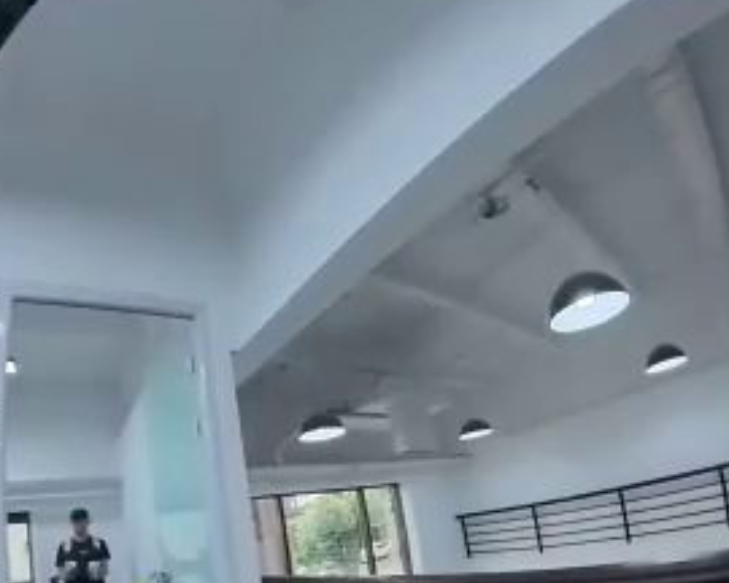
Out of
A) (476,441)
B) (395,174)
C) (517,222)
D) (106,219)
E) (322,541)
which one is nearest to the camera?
(395,174)

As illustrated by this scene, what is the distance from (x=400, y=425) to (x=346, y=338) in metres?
1.201

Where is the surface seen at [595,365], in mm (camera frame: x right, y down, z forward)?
(3494, 910, 5908)

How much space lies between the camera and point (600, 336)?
5.952 meters

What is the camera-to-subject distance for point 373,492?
6.181 m

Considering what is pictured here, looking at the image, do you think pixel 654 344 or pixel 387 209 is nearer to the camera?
pixel 387 209

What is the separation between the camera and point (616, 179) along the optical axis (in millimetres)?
3946

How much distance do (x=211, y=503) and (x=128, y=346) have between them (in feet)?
2.922

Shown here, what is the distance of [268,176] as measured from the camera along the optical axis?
2192 millimetres

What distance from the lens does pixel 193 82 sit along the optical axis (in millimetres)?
2178

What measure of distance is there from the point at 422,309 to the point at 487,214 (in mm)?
2174

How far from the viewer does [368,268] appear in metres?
1.682

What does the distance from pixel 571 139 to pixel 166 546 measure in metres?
4.231

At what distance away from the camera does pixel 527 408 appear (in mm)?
6456

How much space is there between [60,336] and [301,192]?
1.278 meters

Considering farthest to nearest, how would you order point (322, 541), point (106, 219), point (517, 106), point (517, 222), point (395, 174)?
point (322, 541)
point (517, 222)
point (106, 219)
point (395, 174)
point (517, 106)

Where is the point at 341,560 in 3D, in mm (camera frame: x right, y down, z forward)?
(-227, 3953, 5172)

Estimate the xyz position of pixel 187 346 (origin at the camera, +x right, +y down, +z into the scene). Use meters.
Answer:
(-0.879, 0.241, 1.920)

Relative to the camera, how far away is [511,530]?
6138mm

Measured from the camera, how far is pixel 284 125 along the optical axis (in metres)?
2.176

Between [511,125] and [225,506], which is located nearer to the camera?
[511,125]

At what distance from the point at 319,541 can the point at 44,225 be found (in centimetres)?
535.8

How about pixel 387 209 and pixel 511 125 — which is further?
pixel 387 209
